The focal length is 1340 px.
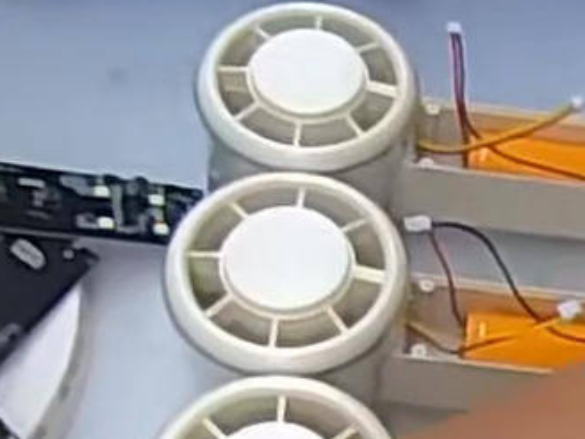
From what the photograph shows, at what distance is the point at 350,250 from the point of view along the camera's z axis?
328 millimetres

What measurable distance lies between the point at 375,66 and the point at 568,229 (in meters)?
0.073

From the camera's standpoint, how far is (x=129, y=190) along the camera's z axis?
0.405m

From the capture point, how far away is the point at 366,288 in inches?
12.86

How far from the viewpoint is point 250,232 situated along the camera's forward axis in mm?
333

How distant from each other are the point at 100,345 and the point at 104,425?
0.079ft

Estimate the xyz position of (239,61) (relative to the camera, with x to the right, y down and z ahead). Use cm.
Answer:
(-1.3, -4.3, 37.1)

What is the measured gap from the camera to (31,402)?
36.2 cm

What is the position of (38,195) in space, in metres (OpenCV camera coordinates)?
(-0.069, -0.006, 0.392)

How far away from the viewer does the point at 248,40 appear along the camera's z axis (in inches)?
14.65

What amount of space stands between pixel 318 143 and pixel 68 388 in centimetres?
9.3

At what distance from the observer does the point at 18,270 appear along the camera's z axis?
1.251 feet

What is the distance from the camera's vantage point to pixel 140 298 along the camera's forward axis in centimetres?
39.2

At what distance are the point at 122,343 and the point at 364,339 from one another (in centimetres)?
9.6

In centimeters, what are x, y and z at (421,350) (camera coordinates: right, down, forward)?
(3.2, 3.3, 33.4)

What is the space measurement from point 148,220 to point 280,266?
0.086 m

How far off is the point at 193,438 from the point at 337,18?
0.129 metres

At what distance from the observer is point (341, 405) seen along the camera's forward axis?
30.4 centimetres
